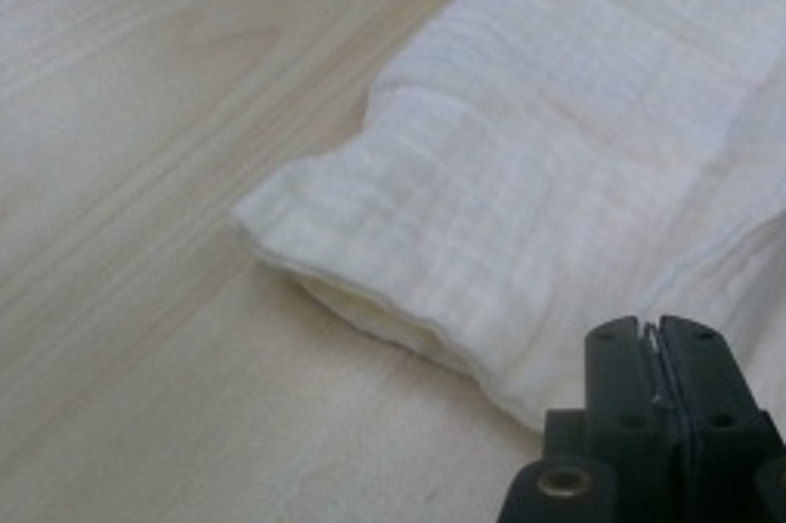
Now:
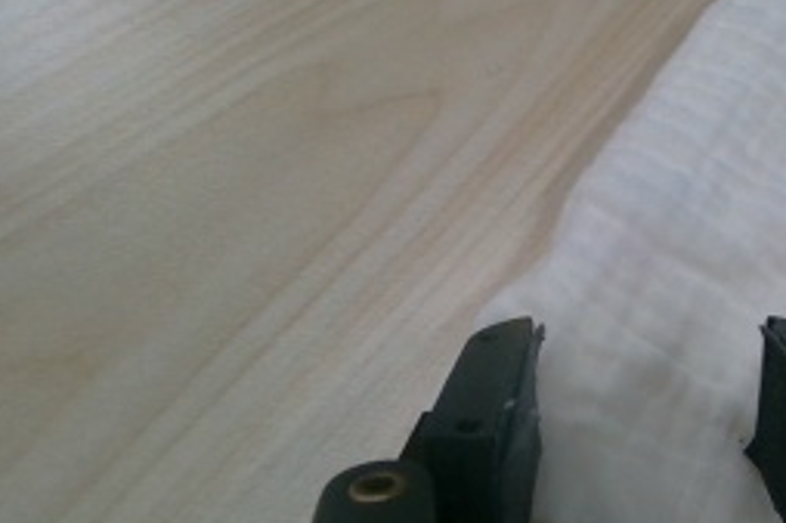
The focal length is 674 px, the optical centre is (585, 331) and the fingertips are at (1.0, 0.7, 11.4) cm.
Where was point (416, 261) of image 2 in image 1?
[251, 142]
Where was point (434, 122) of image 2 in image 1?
[272, 50]
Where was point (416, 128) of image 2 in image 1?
[257, 54]
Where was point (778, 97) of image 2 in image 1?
[536, 11]
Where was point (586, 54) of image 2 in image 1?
out of view
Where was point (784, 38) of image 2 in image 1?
out of view
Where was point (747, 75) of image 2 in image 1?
out of view
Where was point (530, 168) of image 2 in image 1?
[346, 78]
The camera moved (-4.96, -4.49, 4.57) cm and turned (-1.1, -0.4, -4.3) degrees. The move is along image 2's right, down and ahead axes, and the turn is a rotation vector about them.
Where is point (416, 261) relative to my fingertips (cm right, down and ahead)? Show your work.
Match in image 1: (251, 142)
Lens distortion: small
Without the rotation = (251, 142) rotated by (1.1, 0.4, 4.3) degrees = (270, 104)
Disparity in y = 104 - 261 = -157 px
Pixels from centre = 104 - 331 = -227 px
Depth = (focal length * move down - pixels from centre * move ahead) / disparity = (674 * (-4.49) - (-227) * 4.57) / (-157) = (-3026.26 - (-1037.39)) / (-157) = -1988.87 / (-157) = 12.7 cm
Right of the camera = (x - centre x) * depth / focal length = (416 - 585) * 12.7 / 674 = -3.2 cm
Down from the camera = (y - centre y) * depth / focal length = (261 - 331) * 12.7 / 674 = -1.3 cm
From the fingertips = (right, down, depth) - fingertips = (-3.2, -1.3, 12.7) - (1.0, 0.7, 11.4) = (-4.2, -2.0, 1.3) cm
Would closing now pinch that exact spot? no
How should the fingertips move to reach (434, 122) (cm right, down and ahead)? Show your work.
Match in image 1: (272, 50)
Lens distortion: small
Without the rotation = (272, 50) rotated by (1.1, 0.4, 4.3) degrees = (298, 13)
Disparity in x = 298 - 434 = -136 px
Pixels from centre = 298 - 585 = -287 px
Depth = (focal length * move right - pixels from centre * move ahead) / disparity = (674 * (-4.96) - (-287) * 4.57) / (-136) = (-3343.04 - (-1311.59)) / (-136) = -2031.45 / (-136) = 14.9 cm
Right of the camera = (x - centre x) * depth / focal length = (434 - 585) * 14.9 / 674 = -3.3 cm
Down from the camera = (y - centre y) * depth / focal length = (122 - 331) * 14.9 / 674 = -4.6 cm
From the fingertips = (right, down, depth) - fingertips = (-3.3, -4.6, 14.9) - (1.0, 0.7, 11.4) = (-4.3, -5.3, 3.5) cm
Would closing now pinch that exact spot? no
